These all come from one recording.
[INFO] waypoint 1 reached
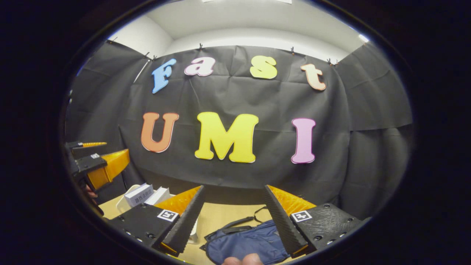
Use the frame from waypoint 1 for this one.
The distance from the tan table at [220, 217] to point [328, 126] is 94cm.
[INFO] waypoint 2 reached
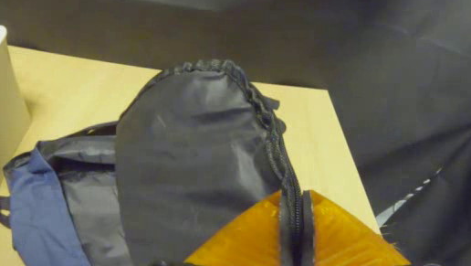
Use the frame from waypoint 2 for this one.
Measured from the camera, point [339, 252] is 9cm away.
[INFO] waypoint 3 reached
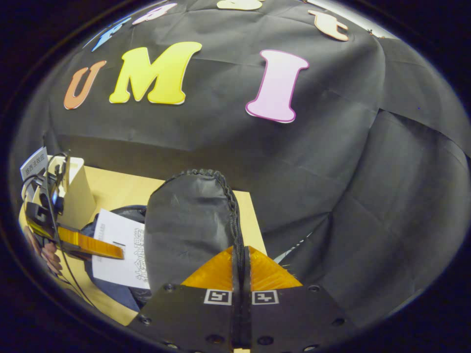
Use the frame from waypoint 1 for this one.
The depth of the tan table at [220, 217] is 58cm.
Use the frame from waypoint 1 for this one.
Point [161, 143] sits 67cm from the camera.
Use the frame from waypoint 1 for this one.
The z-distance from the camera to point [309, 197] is 65cm.
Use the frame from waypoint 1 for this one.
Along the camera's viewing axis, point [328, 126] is 62cm out.
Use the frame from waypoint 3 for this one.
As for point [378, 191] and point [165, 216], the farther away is point [378, 191].
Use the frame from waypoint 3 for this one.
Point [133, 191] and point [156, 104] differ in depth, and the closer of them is point [156, 104].
